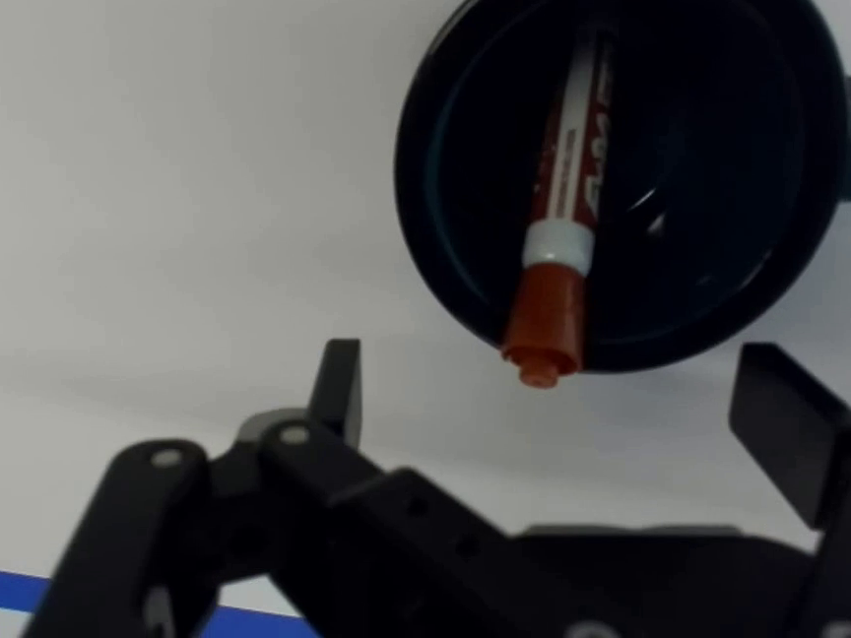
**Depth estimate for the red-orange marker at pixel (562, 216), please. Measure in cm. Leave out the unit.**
17.8

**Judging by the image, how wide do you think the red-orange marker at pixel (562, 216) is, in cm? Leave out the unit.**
1.7

